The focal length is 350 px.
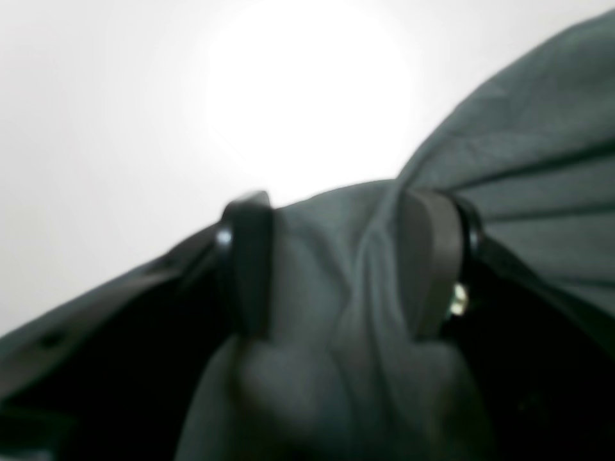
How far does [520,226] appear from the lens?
110 millimetres

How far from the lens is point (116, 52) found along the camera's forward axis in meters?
0.128

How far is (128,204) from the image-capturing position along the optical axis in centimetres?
12.9

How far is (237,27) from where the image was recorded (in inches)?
4.73

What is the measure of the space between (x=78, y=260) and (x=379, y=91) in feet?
0.396

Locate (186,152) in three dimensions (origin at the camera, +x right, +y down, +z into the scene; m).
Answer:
(-0.041, -0.027, 0.125)

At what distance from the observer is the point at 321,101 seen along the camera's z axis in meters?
0.116

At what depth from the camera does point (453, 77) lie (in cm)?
10.8

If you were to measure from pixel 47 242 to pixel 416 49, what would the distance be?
145 millimetres

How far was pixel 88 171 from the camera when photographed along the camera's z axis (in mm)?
131

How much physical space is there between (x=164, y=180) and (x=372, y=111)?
0.075 metres

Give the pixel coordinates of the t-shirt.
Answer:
(596,159)

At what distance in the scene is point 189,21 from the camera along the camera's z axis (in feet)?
0.403

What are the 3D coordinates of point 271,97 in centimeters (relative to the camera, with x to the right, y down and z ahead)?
(-1.2, -4.5, 11.9)

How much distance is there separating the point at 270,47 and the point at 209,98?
27mm
